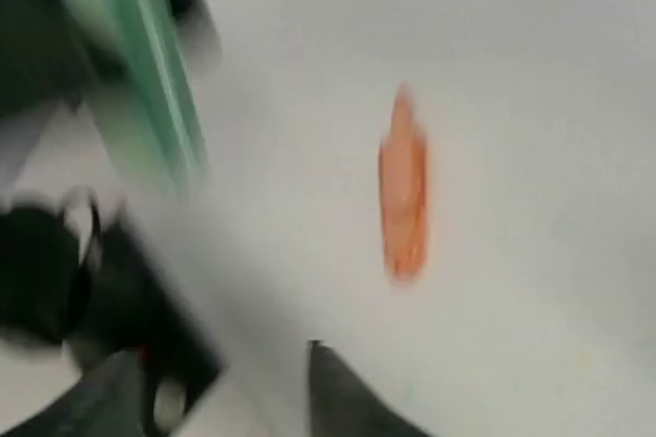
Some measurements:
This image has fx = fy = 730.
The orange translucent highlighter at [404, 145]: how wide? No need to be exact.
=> I'd estimate 3 centimeters.
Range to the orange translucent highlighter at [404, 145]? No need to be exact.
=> Approximately 41 centimeters.
